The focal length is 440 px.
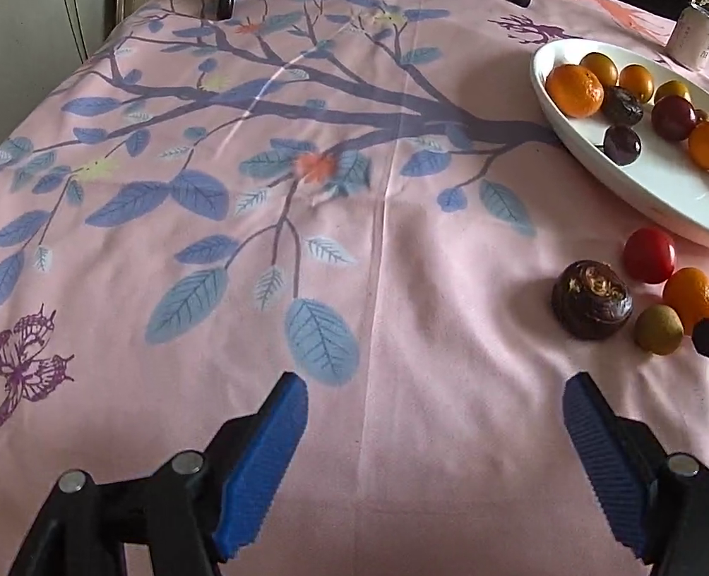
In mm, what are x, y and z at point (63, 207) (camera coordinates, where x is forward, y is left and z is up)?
(221, 183, 45)

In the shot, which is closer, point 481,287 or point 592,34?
point 481,287

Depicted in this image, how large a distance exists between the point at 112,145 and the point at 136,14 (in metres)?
0.26

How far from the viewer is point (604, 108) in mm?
272

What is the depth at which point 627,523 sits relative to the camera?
6.4cm

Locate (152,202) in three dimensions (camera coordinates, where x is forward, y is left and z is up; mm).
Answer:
(224, 116, 46)

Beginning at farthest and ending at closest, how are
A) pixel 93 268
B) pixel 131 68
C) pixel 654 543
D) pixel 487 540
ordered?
pixel 131 68 > pixel 93 268 > pixel 487 540 > pixel 654 543

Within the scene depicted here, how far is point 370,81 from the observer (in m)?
0.30

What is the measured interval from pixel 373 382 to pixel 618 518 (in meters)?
0.11

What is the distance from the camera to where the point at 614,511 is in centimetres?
7.2

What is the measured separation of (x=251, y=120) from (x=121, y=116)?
11.0 centimetres

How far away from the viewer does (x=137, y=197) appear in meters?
0.23

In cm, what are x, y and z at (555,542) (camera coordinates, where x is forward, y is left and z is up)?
(13.1, -7.0, -9.8)

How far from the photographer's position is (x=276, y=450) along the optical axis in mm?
101

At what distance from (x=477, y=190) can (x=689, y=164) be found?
0.20m

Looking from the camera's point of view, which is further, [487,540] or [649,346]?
[649,346]

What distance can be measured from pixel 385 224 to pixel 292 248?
4.8 centimetres

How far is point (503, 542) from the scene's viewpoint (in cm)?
13.3

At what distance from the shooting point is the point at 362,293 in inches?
7.64

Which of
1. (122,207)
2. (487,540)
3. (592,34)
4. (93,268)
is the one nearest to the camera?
(487,540)

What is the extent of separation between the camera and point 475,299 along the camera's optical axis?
19.2 cm

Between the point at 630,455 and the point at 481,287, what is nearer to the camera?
the point at 630,455

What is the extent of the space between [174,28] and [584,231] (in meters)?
0.42
